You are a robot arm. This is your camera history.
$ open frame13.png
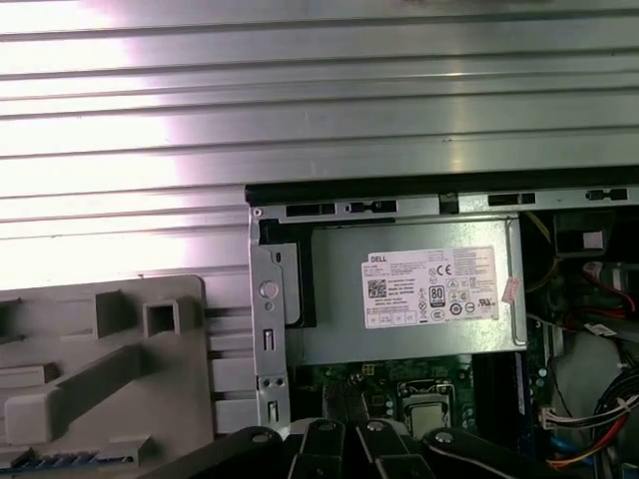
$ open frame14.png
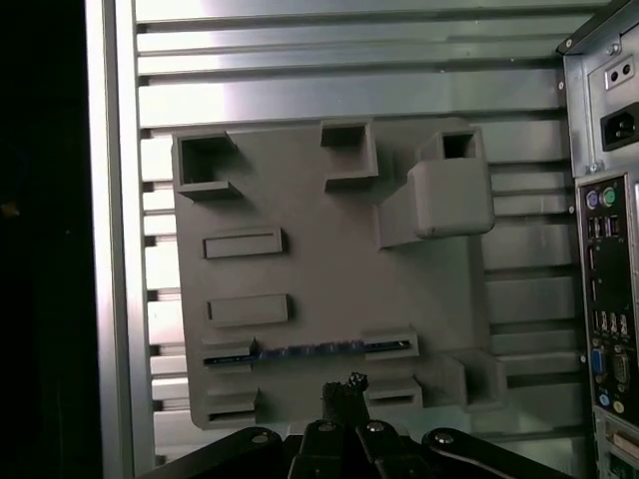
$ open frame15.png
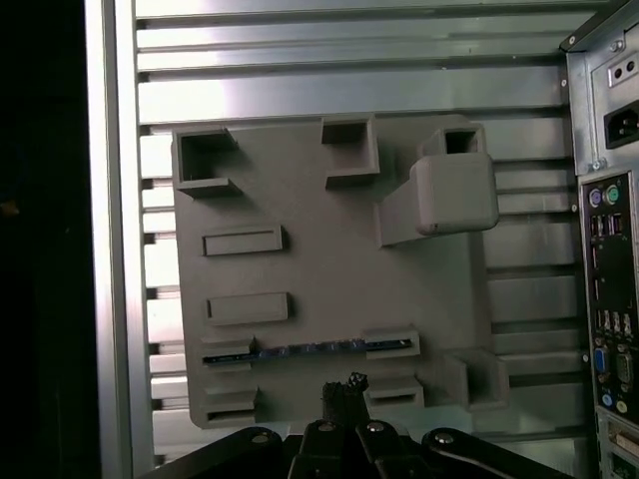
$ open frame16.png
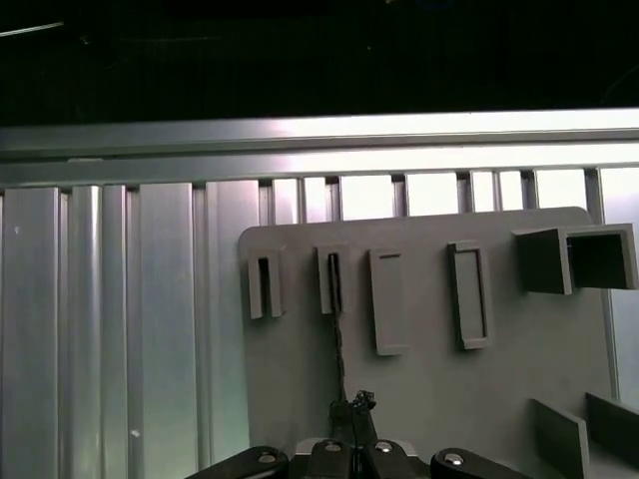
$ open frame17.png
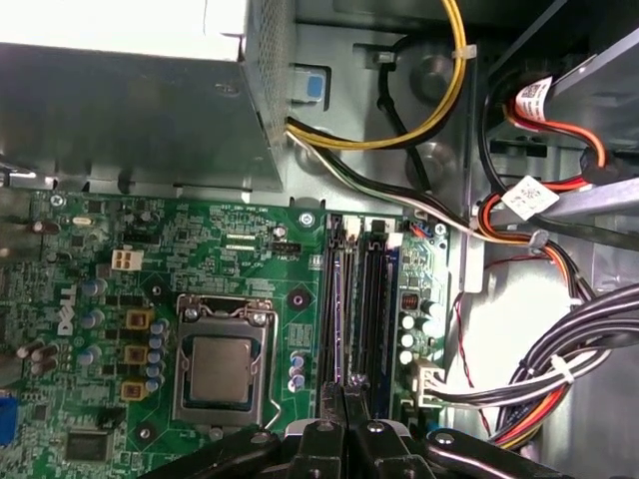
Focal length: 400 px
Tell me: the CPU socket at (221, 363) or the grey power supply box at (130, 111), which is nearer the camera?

Closer: the grey power supply box

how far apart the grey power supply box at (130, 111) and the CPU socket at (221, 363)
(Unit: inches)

Estimated: 5.5 inches.

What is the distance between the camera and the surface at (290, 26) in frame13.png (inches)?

The camera is 15.2 inches from the surface at (290, 26) in frame13.png.

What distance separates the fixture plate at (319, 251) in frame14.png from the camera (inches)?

Approximately 11.1 inches.

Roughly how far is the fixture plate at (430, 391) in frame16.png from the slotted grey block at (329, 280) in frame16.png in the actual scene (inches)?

Straight line: 3.5 inches.

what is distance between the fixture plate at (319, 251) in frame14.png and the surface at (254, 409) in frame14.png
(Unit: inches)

It's about 4.5 inches.

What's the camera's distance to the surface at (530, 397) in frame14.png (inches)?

About 11.4 inches from the camera.

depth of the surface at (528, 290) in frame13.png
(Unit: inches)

Somewhere near 12.8 inches.

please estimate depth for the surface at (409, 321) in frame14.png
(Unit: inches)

The depth is 11.1 inches.

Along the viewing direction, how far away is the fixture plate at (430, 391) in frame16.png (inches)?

Looks like 8.8 inches.

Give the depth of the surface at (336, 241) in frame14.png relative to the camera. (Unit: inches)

11.1 inches or so.

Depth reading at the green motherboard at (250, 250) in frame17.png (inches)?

Maybe 8.4 inches.

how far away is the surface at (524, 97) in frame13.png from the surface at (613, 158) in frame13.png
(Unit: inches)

The distance is about 4.2 inches.

